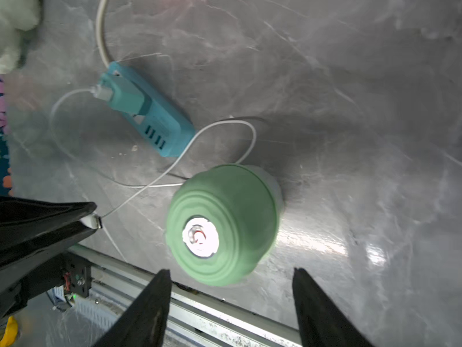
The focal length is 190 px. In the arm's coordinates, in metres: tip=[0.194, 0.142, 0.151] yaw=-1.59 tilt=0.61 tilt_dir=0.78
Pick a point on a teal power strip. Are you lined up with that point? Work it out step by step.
Teal power strip: at (147, 114)
Spot straight below the gripper: (256, 244)
Error right in the image ≈ -0.179 m
Error up in the image ≈ 0.111 m
Image right, in the arm's axes = (cos(yaw), sin(yaw)) = (cos(-1.59), sin(-1.59)) = (-0.019, -1.000)
Image up, in the arm's axes = (-sin(yaw), cos(yaw)) = (1.000, -0.019)
Move = error right × image right + error up × image up = -0.179 × (-0.019, -1.000) + 0.111 × (1.000, -0.019) = (0.114, 0.177) m
Goal = tip + move = (0.194, 0.142) + (0.114, 0.177) = (0.308, 0.319) m
Distance to move = √(0.114² + 0.177²) = 0.211 m
Lined up (within 0.02 m)? 0.211 ≥ 0.02, so no
